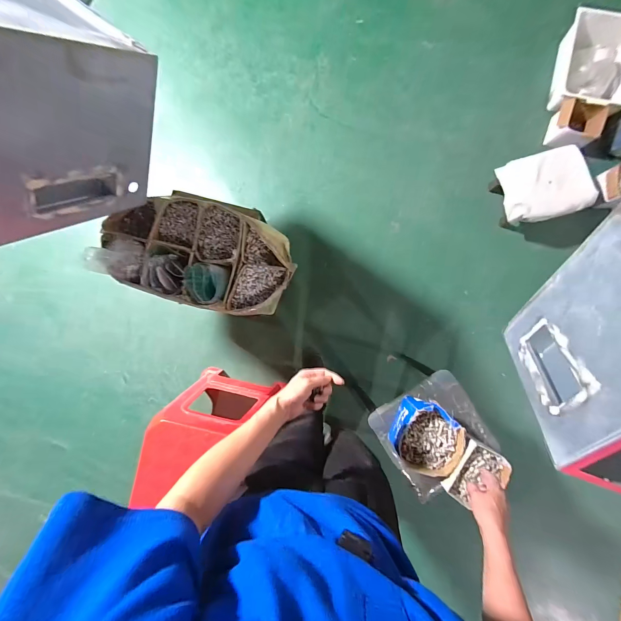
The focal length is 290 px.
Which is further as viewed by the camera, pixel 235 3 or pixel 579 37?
pixel 235 3

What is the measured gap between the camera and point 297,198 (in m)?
1.252

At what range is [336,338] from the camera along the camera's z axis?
50.40 inches

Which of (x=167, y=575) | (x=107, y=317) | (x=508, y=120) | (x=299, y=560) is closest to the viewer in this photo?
(x=167, y=575)

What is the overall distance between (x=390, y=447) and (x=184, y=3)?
1.959 m

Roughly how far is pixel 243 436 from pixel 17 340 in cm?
150.2

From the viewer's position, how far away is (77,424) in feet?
4.247

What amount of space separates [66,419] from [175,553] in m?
1.479

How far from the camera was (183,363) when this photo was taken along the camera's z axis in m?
1.256

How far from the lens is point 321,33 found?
4.262ft

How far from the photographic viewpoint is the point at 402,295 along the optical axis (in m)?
1.232

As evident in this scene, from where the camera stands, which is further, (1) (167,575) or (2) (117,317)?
(2) (117,317)

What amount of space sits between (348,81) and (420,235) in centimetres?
75.5

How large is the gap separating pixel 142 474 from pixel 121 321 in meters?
0.734

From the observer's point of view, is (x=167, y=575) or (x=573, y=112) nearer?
(x=167, y=575)

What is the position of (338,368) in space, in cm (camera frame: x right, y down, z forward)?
(12.0, 25.2, 127.7)

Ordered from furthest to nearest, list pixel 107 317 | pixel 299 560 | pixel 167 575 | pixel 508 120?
1. pixel 107 317
2. pixel 508 120
3. pixel 299 560
4. pixel 167 575

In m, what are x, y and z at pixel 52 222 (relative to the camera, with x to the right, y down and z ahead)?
(-0.477, -0.162, 0.541)

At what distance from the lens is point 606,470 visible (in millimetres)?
545

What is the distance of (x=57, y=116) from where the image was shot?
444mm

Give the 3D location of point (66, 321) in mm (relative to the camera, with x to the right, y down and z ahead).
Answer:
(-1068, 48, 1285)

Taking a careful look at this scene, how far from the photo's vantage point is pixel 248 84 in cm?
131.4

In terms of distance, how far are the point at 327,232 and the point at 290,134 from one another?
47.1 centimetres
